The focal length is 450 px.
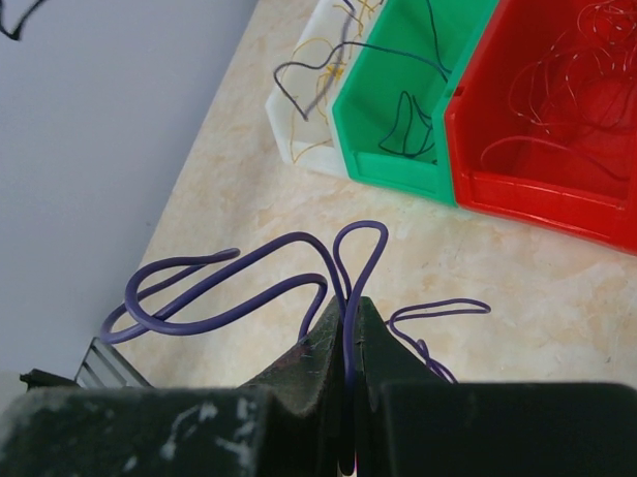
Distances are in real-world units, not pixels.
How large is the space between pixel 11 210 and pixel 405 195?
2.060 feet

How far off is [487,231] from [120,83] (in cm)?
69.8

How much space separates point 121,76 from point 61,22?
0.347 feet

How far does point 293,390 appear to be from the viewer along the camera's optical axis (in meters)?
0.07

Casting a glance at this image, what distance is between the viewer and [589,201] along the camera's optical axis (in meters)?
0.22

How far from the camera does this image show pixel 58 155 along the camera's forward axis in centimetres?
74.1

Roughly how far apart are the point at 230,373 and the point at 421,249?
0.25 metres

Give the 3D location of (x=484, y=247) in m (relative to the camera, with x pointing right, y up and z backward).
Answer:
(0.117, -0.006, -0.305)

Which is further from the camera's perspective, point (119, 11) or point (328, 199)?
point (119, 11)

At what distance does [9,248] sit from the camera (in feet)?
2.35

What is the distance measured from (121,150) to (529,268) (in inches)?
28.15

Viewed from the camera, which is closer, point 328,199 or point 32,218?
point 328,199

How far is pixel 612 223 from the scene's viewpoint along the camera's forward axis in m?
0.21

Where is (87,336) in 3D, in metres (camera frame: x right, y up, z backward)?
(-0.386, -0.165, -0.791)

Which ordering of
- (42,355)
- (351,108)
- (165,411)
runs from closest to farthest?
(165,411) < (351,108) < (42,355)

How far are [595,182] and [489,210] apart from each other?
67 millimetres

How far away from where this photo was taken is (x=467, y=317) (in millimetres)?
296

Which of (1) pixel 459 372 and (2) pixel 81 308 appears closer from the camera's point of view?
(1) pixel 459 372

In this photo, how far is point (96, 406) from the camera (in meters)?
0.03

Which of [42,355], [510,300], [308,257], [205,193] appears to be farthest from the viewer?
[42,355]

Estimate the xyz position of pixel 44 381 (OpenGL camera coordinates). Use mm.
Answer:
(-279, -147, -486)

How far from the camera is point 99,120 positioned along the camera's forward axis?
768 millimetres

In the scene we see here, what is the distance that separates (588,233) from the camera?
0.23 metres
